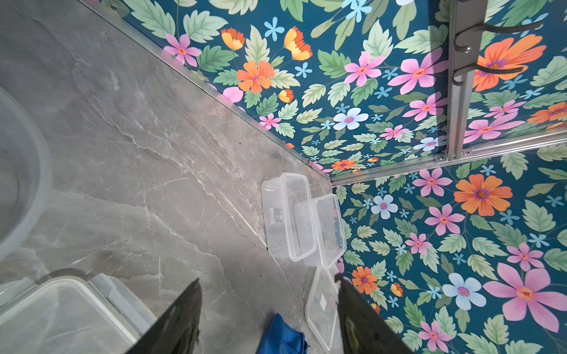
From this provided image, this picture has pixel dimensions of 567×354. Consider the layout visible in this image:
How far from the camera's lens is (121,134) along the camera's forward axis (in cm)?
26.0

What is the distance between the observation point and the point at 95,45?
256 millimetres

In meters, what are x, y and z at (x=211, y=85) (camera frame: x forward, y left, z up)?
(0.410, 0.129, 0.179)

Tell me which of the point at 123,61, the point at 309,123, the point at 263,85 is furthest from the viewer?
the point at 309,123

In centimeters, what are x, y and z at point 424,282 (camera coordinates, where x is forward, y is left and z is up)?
(63.3, -48.4, -31.2)

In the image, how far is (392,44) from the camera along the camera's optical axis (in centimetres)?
34.4

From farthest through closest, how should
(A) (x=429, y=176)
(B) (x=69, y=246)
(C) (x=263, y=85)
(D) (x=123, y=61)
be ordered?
(A) (x=429, y=176) > (C) (x=263, y=85) > (D) (x=123, y=61) > (B) (x=69, y=246)

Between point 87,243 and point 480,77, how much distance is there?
0.686 m

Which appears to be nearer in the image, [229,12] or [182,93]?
[229,12]

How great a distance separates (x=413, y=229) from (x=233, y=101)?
2.310 ft

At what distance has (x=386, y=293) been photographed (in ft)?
2.249

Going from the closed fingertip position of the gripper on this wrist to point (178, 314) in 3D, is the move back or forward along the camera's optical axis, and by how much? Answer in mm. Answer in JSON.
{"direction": "back", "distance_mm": 23}

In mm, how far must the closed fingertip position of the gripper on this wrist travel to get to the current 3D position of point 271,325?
387

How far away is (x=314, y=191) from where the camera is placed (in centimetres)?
68.1

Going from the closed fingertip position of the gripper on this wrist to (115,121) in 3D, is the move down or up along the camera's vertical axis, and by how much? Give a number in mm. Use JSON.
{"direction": "up", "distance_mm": 121}

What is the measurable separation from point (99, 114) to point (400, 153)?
30.98 inches

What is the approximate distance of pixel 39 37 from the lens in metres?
0.217

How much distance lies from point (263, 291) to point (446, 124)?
2.028 feet

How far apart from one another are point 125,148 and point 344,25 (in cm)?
36.9

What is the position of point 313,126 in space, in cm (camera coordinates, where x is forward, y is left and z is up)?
(54.4, -10.7, 13.5)

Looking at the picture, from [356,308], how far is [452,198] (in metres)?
0.789

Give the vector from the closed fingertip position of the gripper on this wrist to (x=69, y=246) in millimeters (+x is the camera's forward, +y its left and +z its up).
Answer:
(110, 213, -16)

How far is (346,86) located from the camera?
425mm

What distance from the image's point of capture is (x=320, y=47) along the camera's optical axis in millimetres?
347

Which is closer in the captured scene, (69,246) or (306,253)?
(69,246)

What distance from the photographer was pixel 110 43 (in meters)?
0.270

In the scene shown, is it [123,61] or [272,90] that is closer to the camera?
[123,61]
